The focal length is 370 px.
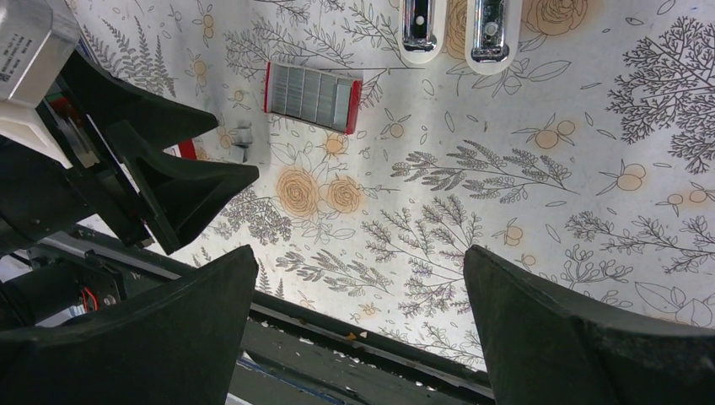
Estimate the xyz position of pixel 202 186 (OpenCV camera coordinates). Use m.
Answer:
(-0.102, -0.013, 0.234)

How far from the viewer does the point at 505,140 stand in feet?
0.702

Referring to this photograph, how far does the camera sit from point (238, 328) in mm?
127

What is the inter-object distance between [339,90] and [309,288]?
0.170 meters

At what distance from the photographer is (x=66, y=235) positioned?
1.584 ft

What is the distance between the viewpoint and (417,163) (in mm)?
241

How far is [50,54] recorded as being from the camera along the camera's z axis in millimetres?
144

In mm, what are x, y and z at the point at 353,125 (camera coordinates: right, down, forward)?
(-5, -55, 245)

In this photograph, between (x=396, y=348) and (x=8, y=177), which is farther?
(x=396, y=348)

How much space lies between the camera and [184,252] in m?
0.379

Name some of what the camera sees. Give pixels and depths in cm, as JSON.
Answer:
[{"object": "stapler", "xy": [420, 29], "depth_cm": 20.2}]

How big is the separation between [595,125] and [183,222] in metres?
0.249

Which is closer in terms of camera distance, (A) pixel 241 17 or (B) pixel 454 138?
(B) pixel 454 138

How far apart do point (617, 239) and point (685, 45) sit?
0.331 ft

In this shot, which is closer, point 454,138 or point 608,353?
point 608,353

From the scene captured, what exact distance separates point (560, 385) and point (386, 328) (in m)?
0.230

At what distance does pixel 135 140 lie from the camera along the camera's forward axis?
0.171 m

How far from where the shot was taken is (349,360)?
1.064 ft
